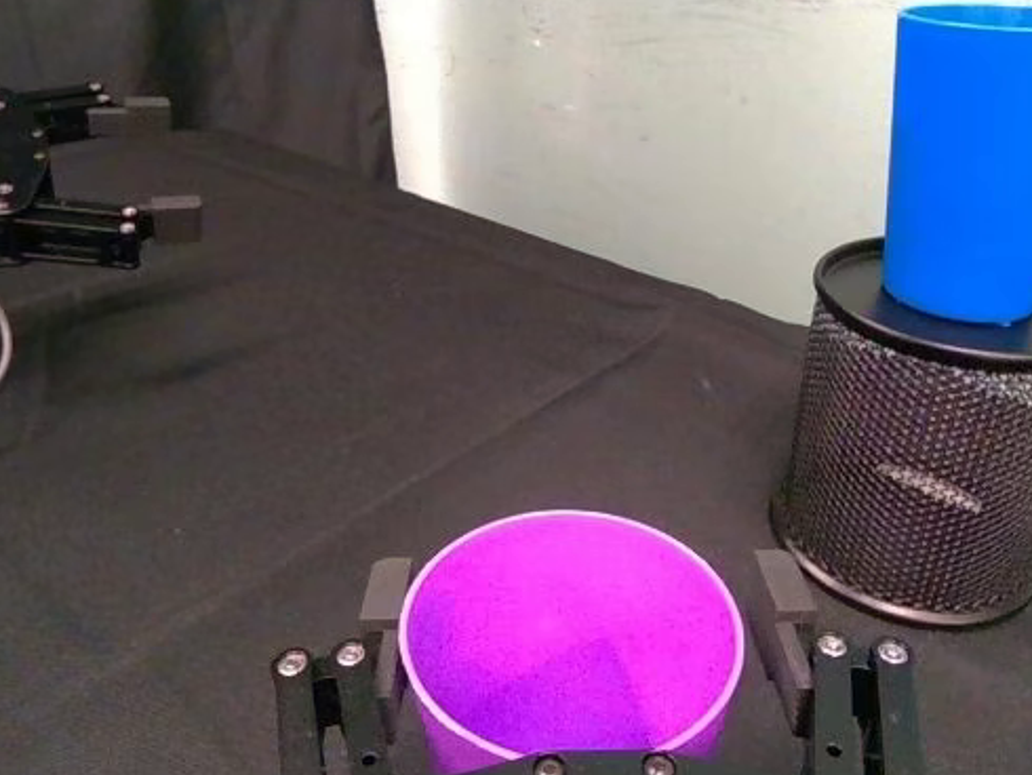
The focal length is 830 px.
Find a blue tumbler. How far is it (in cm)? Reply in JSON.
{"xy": [1011, 97], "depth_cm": 20.4}
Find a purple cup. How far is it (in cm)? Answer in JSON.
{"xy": [567, 630], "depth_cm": 17.0}
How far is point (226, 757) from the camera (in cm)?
21.6
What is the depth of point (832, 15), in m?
0.665
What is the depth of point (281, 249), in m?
0.542
